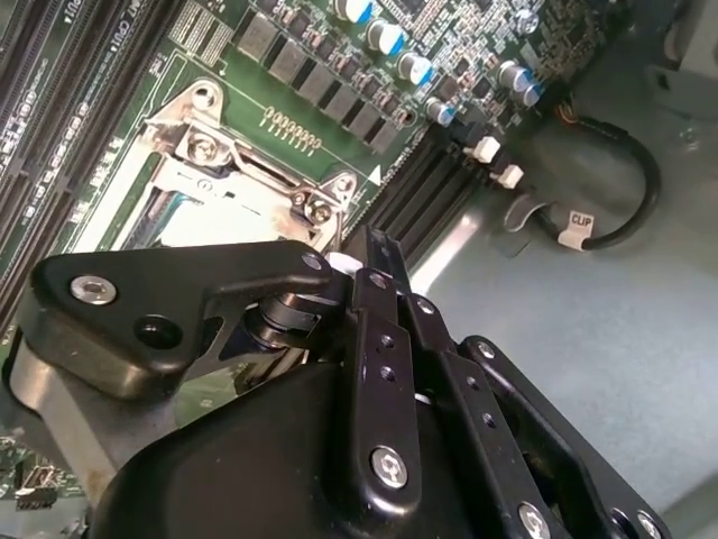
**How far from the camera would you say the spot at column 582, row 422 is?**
about 14.7 centimetres

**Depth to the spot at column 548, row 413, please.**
about 10.1 centimetres

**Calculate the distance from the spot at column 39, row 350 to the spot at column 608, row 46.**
about 20.8 centimetres

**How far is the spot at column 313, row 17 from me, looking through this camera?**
about 12.4 centimetres

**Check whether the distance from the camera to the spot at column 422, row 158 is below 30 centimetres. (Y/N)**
Y

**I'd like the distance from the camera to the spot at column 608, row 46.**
about 17.4 centimetres

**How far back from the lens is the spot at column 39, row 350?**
about 6.4 centimetres

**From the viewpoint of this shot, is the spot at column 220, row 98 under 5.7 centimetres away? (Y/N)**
N

